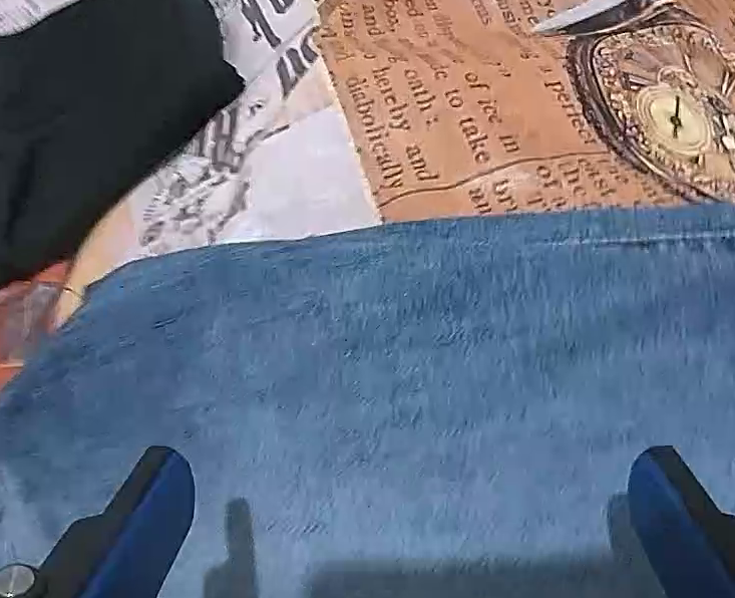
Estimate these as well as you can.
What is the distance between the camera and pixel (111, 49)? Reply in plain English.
The depth is 36.4 centimeters.
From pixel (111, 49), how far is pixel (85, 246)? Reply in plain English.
About 14.1 centimeters apart.
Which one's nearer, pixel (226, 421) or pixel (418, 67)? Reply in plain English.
Pretty sure it's pixel (226, 421).
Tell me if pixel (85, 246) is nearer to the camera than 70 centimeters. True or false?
true
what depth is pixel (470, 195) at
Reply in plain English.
20.8 centimeters, roughly.
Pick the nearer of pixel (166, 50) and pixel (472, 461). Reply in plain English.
It looks like pixel (472, 461) is nearer.
